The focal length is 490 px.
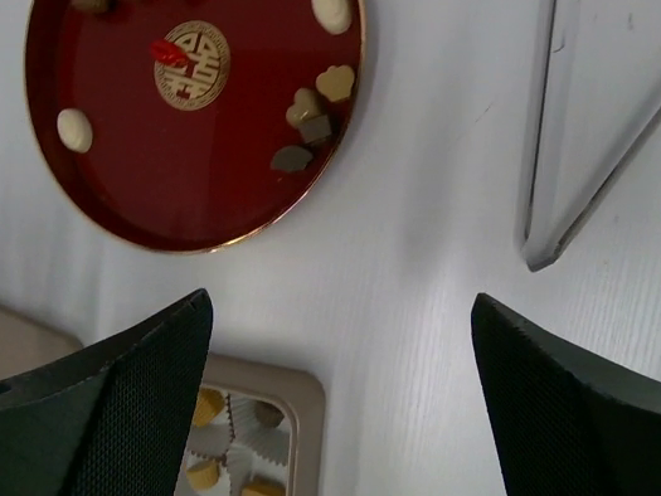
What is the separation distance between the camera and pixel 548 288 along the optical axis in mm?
322

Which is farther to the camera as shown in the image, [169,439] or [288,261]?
[288,261]

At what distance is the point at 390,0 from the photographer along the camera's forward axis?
34.6cm

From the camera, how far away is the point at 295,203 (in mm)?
350

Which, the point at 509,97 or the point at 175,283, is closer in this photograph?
the point at 509,97

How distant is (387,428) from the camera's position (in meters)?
0.363

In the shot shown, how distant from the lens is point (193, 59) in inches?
15.57

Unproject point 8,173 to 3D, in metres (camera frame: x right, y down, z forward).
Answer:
(-0.303, -0.070, 0.471)

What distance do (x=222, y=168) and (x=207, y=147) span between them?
0.021 meters

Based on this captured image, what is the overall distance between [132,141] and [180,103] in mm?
56

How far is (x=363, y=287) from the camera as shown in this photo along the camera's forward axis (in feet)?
1.192

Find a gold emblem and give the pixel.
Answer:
[190,64]

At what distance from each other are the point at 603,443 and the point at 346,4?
340mm

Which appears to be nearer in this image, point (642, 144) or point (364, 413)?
point (642, 144)

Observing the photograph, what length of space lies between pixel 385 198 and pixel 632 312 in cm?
17.8

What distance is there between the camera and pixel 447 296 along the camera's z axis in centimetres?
34.4

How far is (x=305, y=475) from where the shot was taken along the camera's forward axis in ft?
1.157

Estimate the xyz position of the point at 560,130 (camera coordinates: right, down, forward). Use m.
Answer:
(0.151, -0.077, 0.315)
